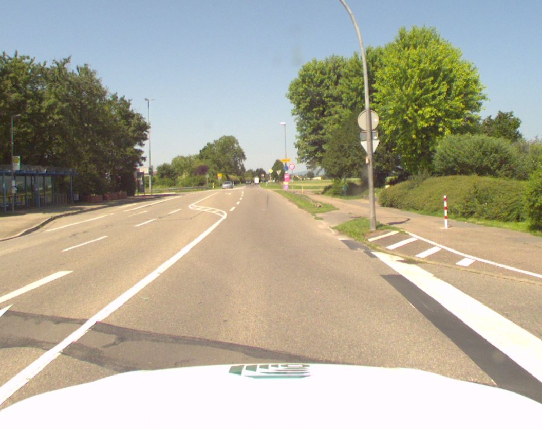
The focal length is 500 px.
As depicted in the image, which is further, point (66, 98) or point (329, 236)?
point (66, 98)

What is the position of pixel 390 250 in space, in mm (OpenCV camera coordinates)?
(2611, 746, 11008)

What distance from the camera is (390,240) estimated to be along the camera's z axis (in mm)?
12242

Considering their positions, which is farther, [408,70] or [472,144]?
[408,70]

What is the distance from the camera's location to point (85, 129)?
36.4 m

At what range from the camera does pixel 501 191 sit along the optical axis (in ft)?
55.9

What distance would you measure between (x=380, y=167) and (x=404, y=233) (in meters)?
30.2

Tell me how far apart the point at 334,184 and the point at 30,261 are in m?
40.4

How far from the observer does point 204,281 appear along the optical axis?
7.64m

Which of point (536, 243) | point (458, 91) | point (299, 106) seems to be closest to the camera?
point (536, 243)

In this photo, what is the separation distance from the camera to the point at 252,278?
7.83 metres

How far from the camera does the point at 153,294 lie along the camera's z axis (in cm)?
681

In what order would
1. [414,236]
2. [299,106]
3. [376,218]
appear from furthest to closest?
1. [299,106]
2. [376,218]
3. [414,236]

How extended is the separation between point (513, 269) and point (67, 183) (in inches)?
1572

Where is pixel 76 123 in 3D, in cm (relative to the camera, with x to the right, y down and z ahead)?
(-1472, -680, 3702)

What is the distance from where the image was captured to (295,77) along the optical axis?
51.2 m

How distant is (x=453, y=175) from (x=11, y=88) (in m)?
23.7

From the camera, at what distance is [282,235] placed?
14059 mm

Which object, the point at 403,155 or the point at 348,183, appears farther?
the point at 348,183

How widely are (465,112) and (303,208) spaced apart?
1777cm

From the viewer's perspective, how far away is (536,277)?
7.44 m

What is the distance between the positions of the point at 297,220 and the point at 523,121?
3773cm

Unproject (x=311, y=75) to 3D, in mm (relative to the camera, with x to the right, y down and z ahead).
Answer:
(4157, -13991, 50029)
